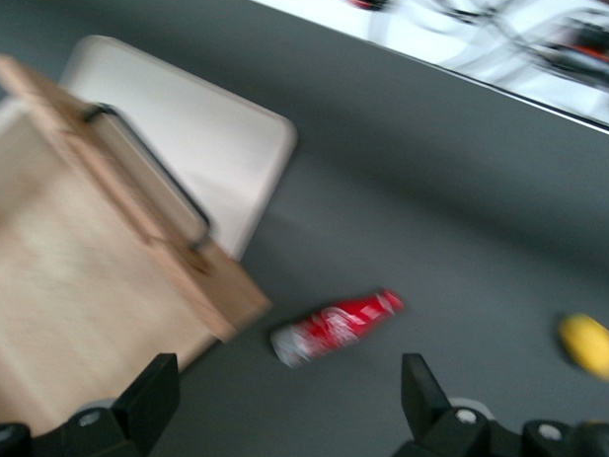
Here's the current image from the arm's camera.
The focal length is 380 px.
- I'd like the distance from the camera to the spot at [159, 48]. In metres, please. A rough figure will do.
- 0.61 metres
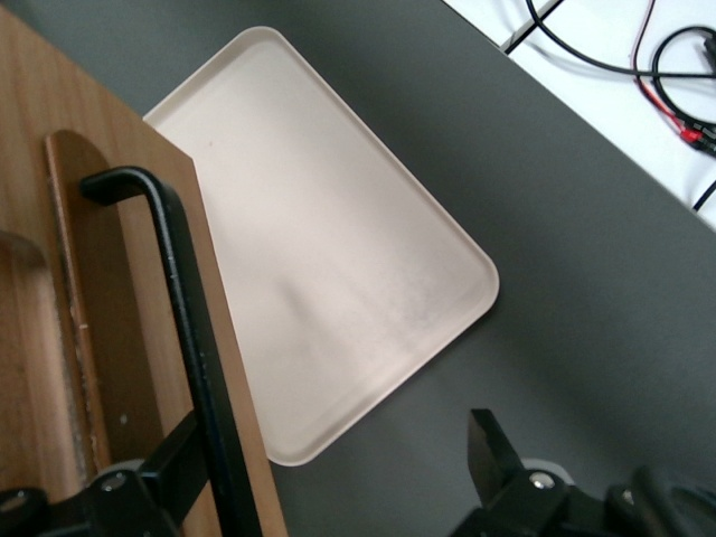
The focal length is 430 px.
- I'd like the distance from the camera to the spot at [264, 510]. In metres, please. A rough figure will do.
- 0.21 metres
